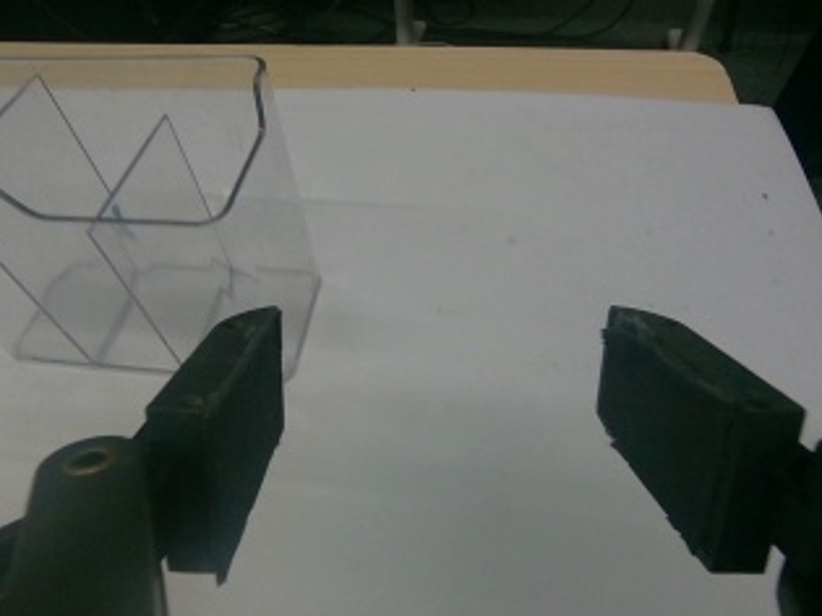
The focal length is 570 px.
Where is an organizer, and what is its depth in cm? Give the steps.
Location: (71, 184)
Endpoints: (79, 58), (79, 361)
Size in the image = 361 - 58 = 303 px
Actual size ≈ 11.5 cm
Distance from the camera = focal length · actual size / size in the image = 570 · 11.5 / 303 = 21.6 cm
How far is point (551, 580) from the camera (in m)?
0.17
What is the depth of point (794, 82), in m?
1.04
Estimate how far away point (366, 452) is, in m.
0.20
